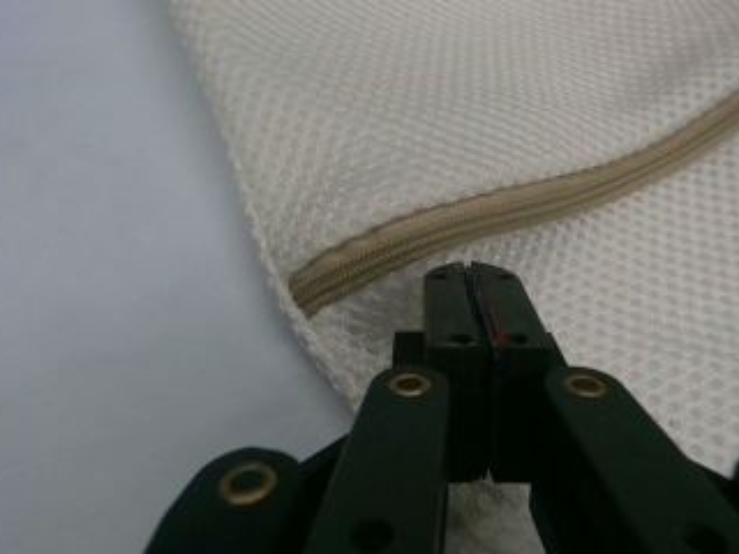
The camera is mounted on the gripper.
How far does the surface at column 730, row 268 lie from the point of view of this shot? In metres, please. 0.138 m
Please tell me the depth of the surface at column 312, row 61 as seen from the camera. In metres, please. 0.169 m
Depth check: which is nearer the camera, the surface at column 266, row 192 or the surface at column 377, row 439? The surface at column 377, row 439
